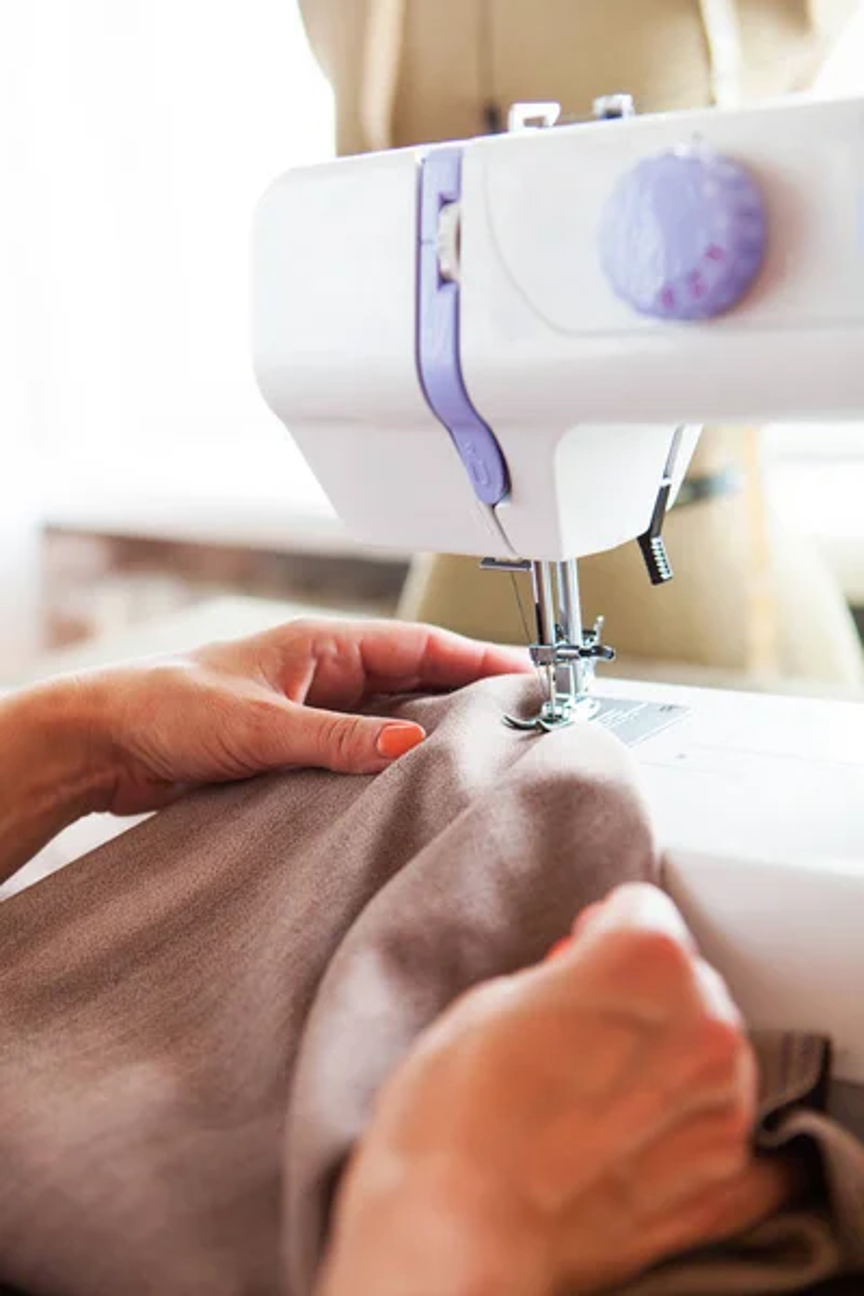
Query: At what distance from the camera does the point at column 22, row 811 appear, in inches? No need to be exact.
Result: I'd estimate 31 in.
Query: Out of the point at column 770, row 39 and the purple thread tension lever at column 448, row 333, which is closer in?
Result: It looks like the purple thread tension lever at column 448, row 333 is nearer.
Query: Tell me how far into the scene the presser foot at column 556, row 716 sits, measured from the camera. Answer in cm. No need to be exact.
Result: Somewhere near 72 cm.
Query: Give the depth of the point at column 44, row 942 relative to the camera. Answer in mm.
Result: 683 mm.
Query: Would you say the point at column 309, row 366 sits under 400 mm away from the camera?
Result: No.
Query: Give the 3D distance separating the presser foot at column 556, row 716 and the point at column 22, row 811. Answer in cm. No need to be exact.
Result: My estimate is 19 cm.
